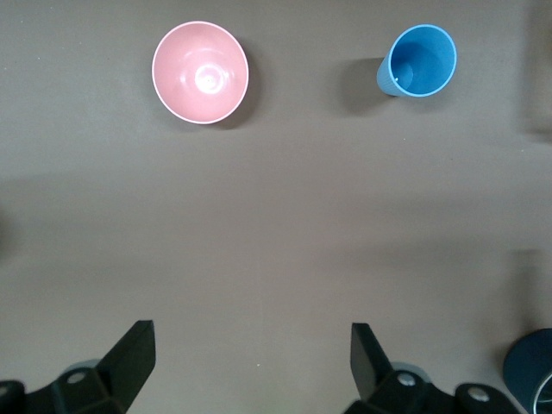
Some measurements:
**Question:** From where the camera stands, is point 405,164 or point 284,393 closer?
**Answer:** Point 405,164

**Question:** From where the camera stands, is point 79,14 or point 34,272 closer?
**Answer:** Point 79,14

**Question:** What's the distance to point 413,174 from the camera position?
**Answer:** 538 millimeters

